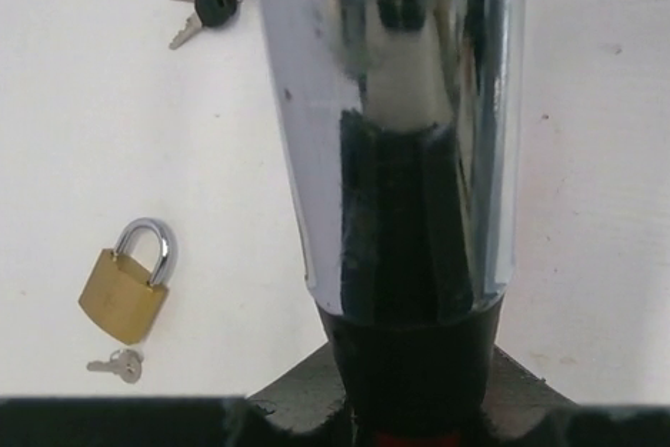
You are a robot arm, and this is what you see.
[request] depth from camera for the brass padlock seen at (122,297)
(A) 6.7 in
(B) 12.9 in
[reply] B
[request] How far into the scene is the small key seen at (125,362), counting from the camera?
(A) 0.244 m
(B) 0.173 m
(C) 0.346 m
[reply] C
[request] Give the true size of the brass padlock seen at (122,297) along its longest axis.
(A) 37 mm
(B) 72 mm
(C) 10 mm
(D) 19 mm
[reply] B
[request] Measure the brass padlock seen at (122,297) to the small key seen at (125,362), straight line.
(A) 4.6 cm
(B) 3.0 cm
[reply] A
